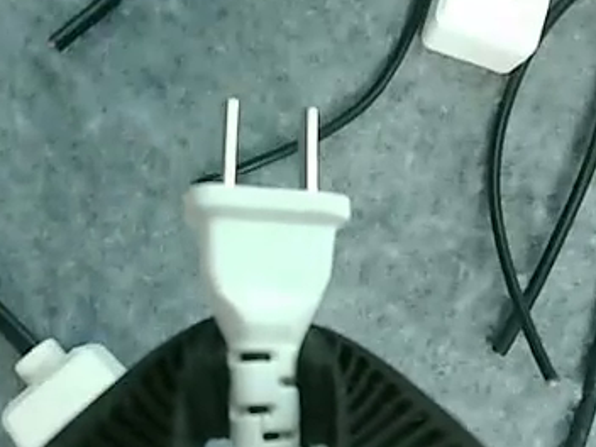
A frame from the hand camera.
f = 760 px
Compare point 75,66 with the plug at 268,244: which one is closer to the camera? the plug at 268,244
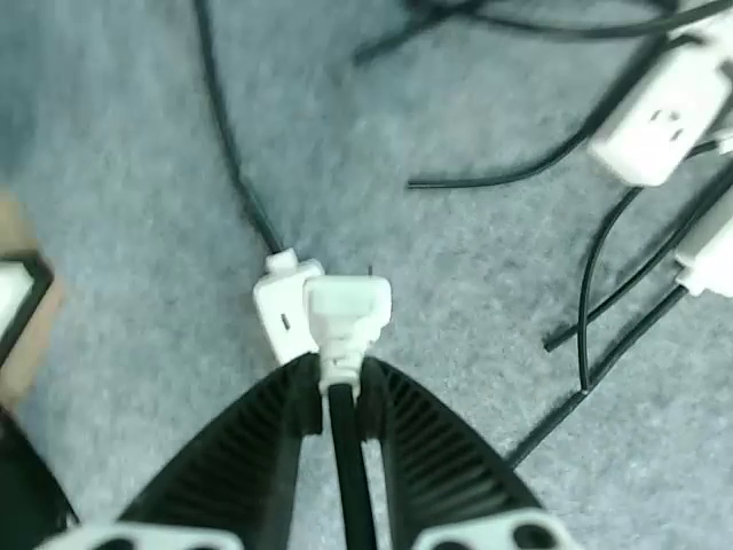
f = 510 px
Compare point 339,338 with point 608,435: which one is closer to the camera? point 339,338
